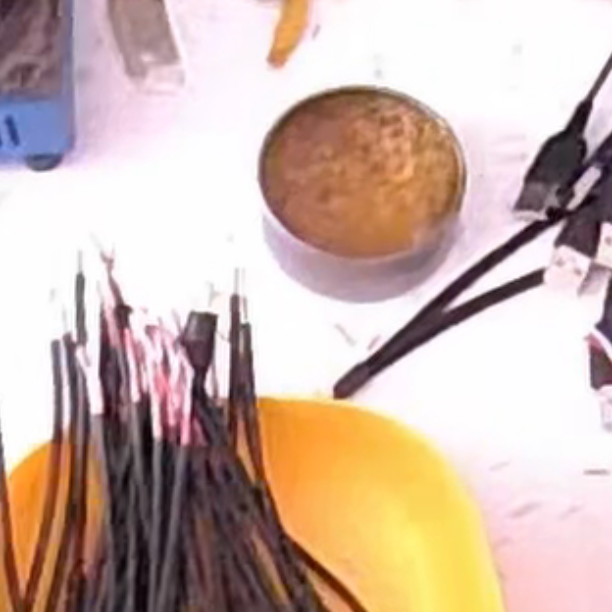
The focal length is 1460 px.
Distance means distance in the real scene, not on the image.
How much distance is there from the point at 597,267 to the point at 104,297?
15.3cm

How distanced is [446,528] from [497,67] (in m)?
0.176

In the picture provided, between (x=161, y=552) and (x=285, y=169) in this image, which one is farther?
(x=285, y=169)

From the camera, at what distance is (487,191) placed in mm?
467

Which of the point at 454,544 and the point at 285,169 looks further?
the point at 285,169

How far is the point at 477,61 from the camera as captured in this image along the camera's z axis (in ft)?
1.632

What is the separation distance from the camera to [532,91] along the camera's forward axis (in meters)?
0.487

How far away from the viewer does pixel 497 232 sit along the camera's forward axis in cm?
46.1

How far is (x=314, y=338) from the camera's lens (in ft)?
1.471

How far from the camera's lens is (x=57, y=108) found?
0.459 meters

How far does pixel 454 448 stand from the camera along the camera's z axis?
0.428 m

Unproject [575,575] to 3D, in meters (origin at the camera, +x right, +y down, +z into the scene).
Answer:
(0.075, 0.075, 0.415)

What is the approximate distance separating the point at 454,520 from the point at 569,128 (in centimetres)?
14.8

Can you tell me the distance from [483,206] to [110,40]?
0.143 meters

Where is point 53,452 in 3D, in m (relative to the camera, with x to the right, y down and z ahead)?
(-0.069, 0.040, 0.401)

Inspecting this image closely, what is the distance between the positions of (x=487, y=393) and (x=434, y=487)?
5.1 cm

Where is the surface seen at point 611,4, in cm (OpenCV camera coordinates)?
(10.6, -10.5, 50.2)

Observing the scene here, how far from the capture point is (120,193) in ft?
1.569

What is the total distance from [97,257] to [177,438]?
57 millimetres

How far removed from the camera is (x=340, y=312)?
45.4 centimetres
